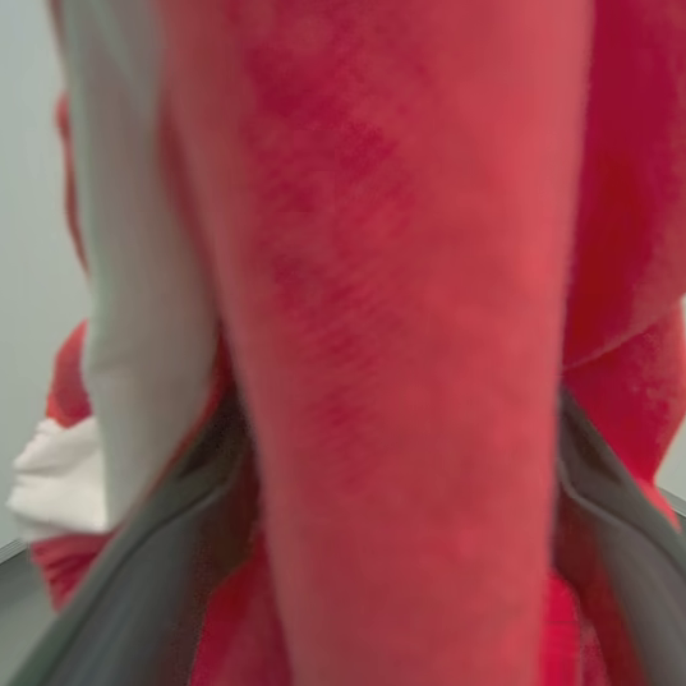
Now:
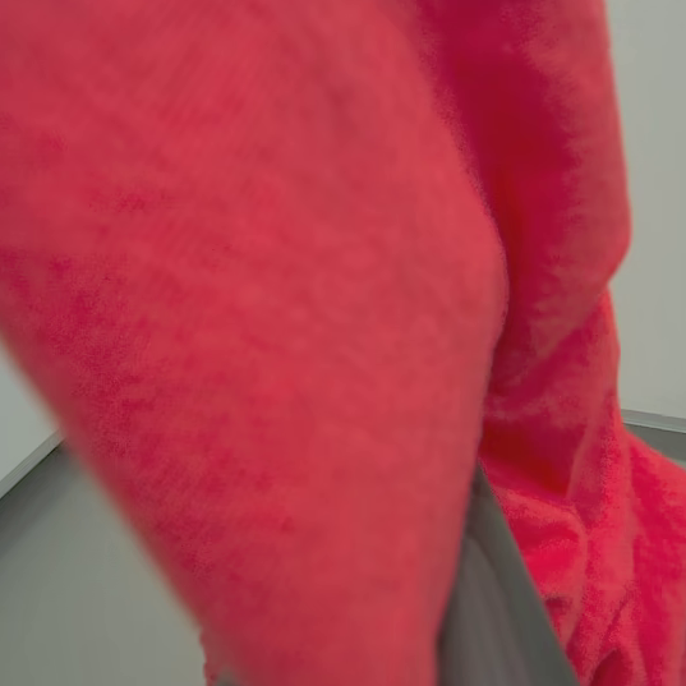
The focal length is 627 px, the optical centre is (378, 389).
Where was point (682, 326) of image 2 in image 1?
out of view
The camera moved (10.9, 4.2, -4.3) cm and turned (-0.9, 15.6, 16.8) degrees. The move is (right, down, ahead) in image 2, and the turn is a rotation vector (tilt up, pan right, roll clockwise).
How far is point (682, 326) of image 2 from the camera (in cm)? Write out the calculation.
Match in image 1: out of view, so can't triangulate
Depth ≈ 64.2 cm
